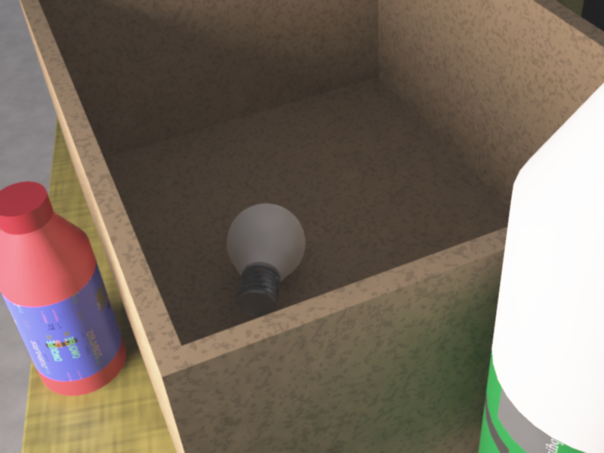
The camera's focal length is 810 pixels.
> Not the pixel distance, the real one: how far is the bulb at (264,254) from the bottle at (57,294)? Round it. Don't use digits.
fourteen centimetres
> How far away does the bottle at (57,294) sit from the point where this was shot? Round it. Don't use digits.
forty-six centimetres
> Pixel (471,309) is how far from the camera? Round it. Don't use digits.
thirty-six centimetres
